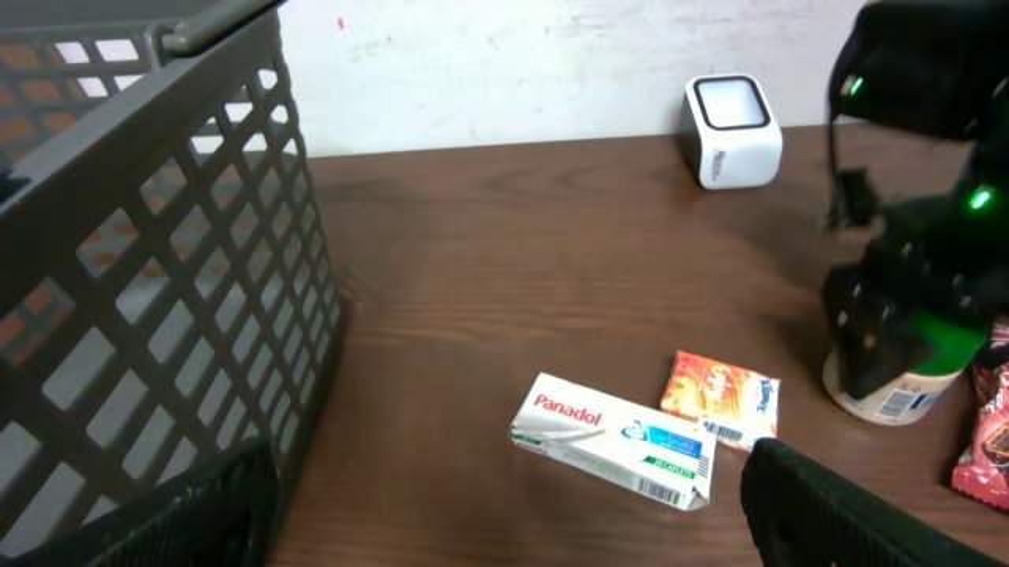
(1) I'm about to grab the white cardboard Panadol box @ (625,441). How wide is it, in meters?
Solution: Just about 0.053 m.
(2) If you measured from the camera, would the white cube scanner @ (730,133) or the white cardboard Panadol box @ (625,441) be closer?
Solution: The white cardboard Panadol box, it seems.
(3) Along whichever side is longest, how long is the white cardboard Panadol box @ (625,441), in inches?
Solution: I'd put the white cardboard Panadol box @ (625,441) at 5.0 in.
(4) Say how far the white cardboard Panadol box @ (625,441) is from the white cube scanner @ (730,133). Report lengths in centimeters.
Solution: ~36.7 cm
